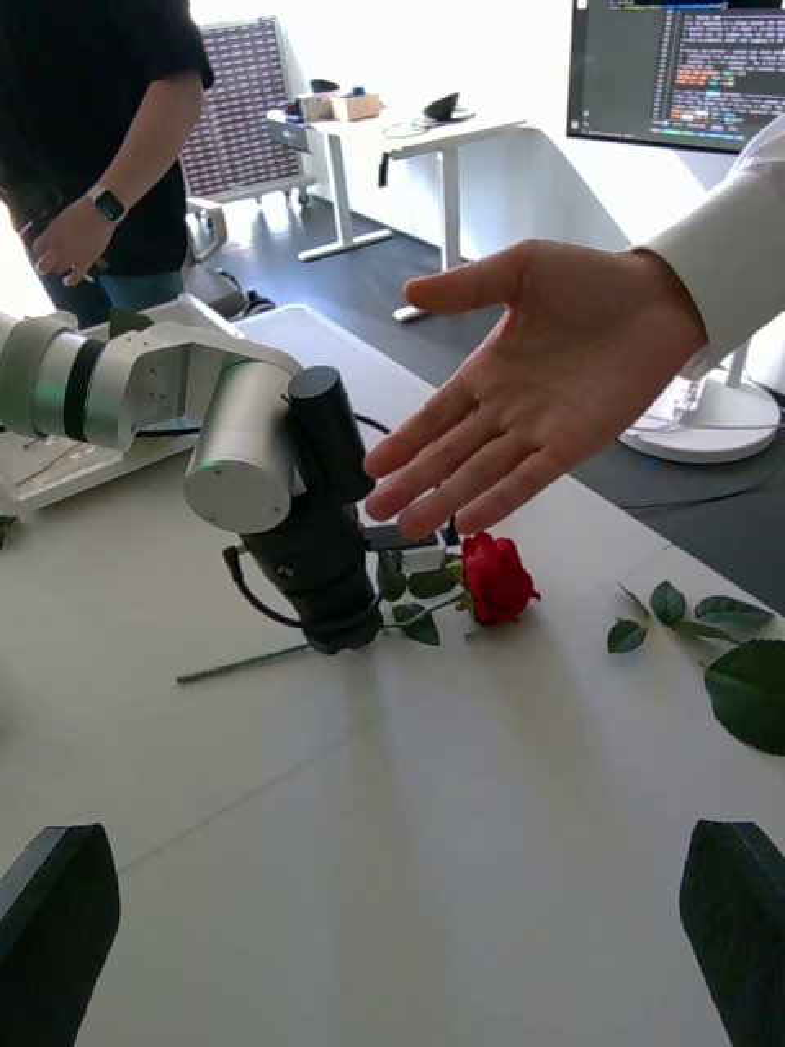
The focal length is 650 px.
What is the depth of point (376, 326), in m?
2.927
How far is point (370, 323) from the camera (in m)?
2.952
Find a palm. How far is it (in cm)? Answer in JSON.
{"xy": [571, 354], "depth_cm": 30.3}
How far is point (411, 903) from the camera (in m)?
0.432
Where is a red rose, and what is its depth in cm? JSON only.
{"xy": [497, 583], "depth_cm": 56.9}
